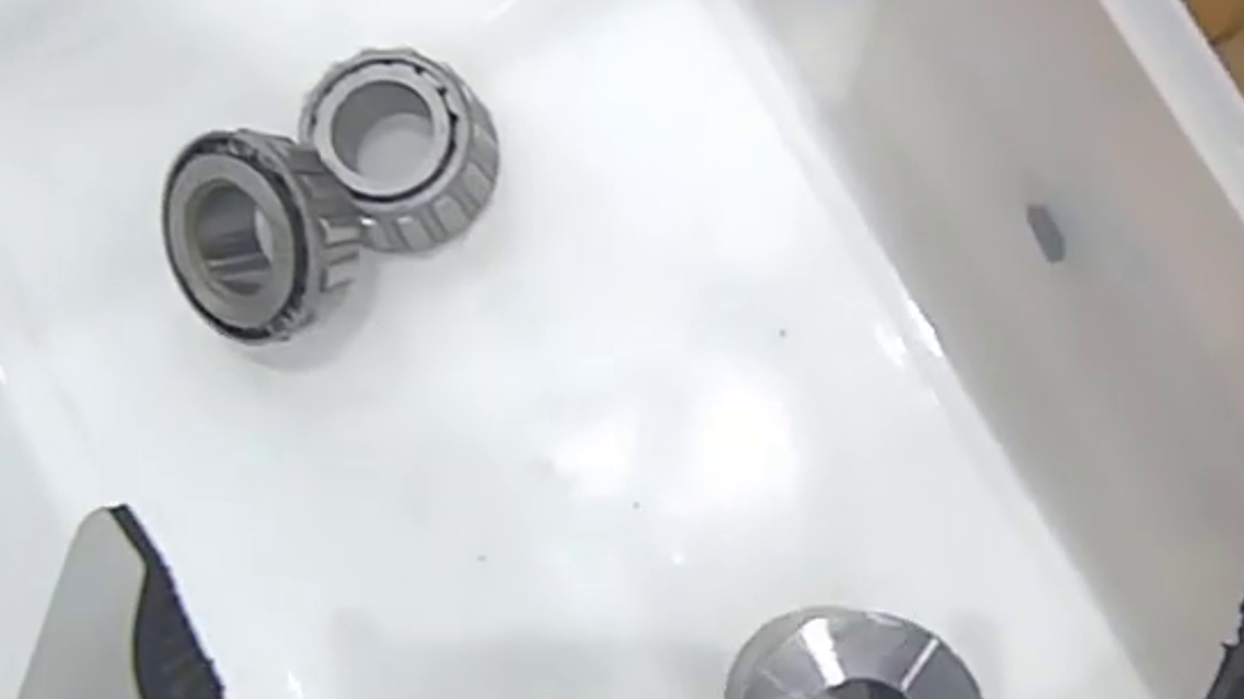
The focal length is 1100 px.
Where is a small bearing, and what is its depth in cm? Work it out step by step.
Location: (399, 127)
Endpoints: (353, 57), (462, 236)
Size in pixels = √((462 - 353)² + (236 - 57)²) = 210 px
True size ≈ 3.8 cm
Distance = focal length × true size / size in pixels = 1100 × 3.8 / 210 = 19.9 cm
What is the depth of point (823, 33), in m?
0.212
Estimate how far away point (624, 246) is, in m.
0.219
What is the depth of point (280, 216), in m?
0.189
